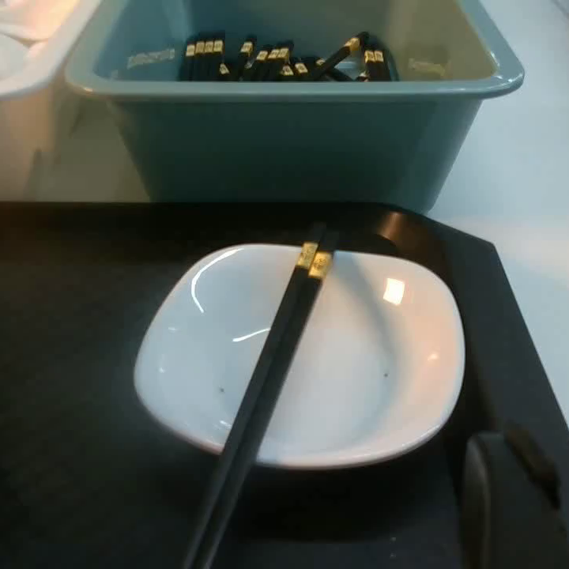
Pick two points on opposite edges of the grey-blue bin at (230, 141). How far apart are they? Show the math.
Physical size ≈ 18.0 cm
Opposite edges: (109, 106), (479, 106)
Size in pixels = 479 - 109 = 370 px
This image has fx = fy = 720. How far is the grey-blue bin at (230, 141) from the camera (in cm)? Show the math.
Distance = focal length * physical size / size in pixels = 720 * 18.0 / 370 = 35.0 cm
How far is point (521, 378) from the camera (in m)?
0.27
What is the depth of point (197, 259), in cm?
37.8
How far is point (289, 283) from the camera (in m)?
0.31
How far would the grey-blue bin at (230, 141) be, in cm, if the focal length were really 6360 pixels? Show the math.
Distance = focal length * physical size / size in pixels = 6360 * 18.0 / 370 = 309.4 cm
